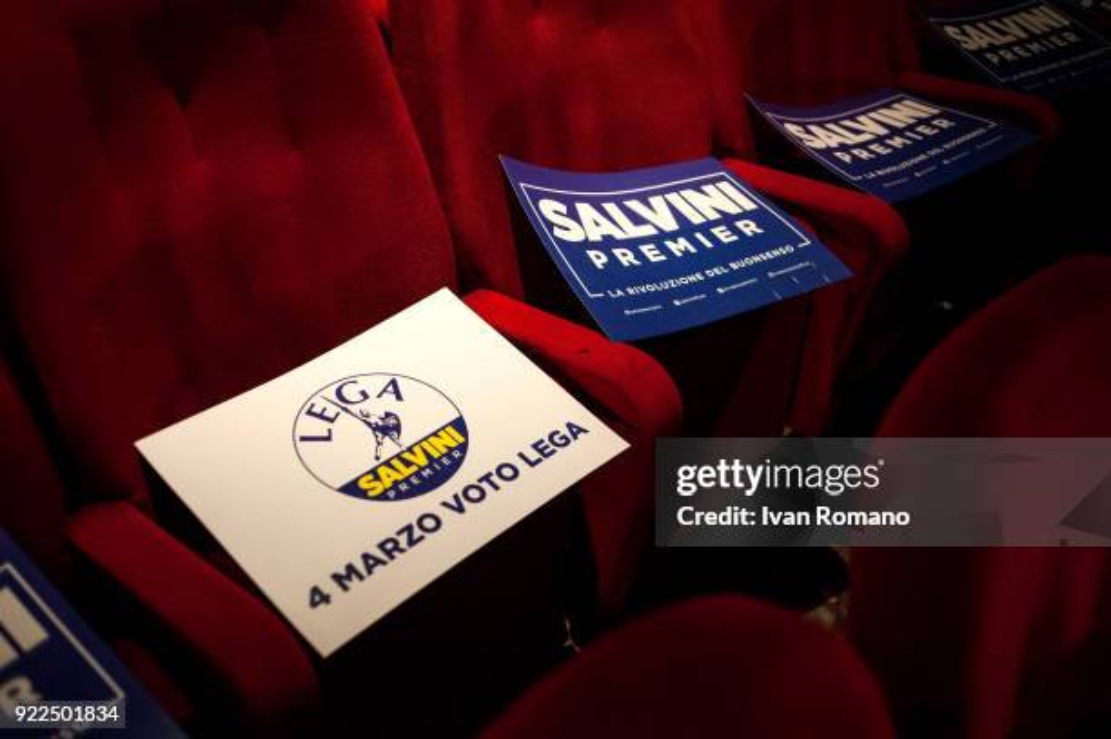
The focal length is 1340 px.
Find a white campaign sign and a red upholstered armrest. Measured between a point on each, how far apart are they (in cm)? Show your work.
White campaign sign: pixel (380, 463), depth ≈ 142.8 cm
Red upholstered armrest: pixel (621, 407), depth ≈ 158.3 cm
Difference across the image ≈ 27.1 cm
Depth difference = 158.3 - 142.8 = 15.5 cm
Distance = √(difference across the image² + depth difference²) = √(27.1² + 15.5²) = 31.2 cm
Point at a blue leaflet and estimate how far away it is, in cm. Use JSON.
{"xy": [668, 244], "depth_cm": 176.4}
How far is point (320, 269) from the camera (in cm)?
171.5
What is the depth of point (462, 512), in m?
1.386
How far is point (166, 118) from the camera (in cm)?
158.7
